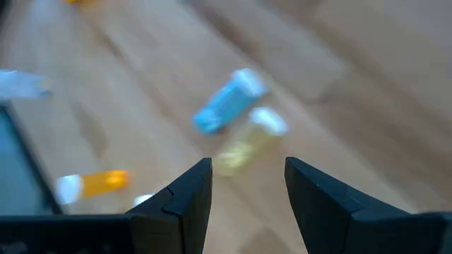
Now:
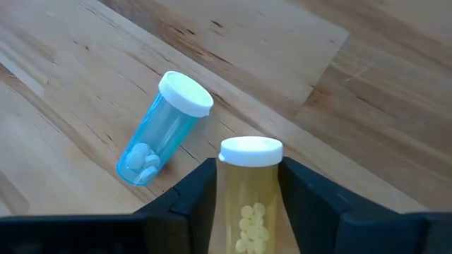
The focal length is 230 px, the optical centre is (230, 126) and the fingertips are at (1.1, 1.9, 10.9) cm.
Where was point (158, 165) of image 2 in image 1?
[219, 123]
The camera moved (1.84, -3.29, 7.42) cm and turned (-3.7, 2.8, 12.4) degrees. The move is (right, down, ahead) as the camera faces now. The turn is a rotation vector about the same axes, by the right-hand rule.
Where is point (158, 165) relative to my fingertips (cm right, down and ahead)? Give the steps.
Match in image 1: (219, 123)
Lens distortion: small
Corrected for the turn = (219, 123) rotated by (3.7, -2.8, -12.4) degrees = (206, 112)
Shift in y = 112 - 165 = -53 px
Pixels from centre = 112 - 126 = -14 px
Depth = (focal length × move down - pixels from centre × move ahead) / shift = (230 × (-3.29) - (-14) × 7.42) / (-53) = (-756.7 - (-103.88)) / (-53) = -652.82 / (-53) = 12.3 cm
Right of the camera = (x - centre x) × depth / focal length = (158 - 230) × 12.3 / 230 = -3.9 cm
Down from the camera = (y - centre y) × depth / focal length = (165 - 126) × 12.3 / 230 = 2.1 cm
Offset = (right, down, depth) - fingertips = (-3.9, 2.1, 12.3) - (1.1, 1.9, 10.9) = (-5.0, 0.2, 1.4) cm
Is that point where the fingertips would close? maybe
